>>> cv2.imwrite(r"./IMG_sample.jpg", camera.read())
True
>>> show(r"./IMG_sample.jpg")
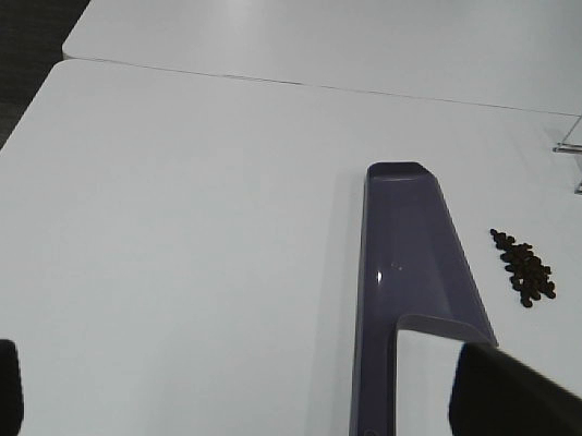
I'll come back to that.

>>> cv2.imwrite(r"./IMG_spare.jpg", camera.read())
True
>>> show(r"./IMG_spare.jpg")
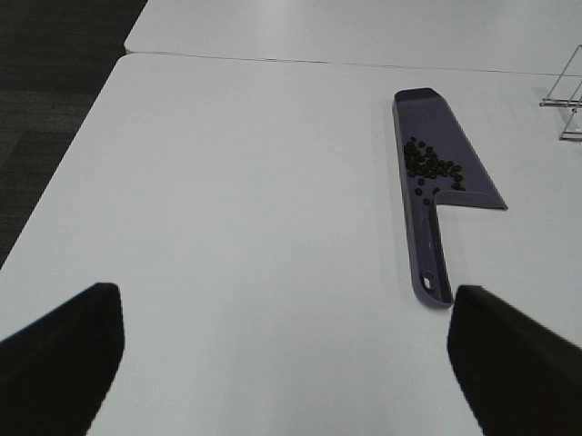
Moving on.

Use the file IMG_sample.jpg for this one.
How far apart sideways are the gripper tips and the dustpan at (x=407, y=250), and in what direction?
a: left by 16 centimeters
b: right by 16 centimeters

b

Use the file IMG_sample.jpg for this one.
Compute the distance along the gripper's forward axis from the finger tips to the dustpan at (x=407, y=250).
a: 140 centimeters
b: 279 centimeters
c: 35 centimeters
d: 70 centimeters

c

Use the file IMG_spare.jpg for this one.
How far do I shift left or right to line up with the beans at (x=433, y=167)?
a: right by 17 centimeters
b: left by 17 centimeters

a

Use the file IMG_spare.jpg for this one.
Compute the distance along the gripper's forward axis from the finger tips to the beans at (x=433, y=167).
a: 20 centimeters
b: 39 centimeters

b

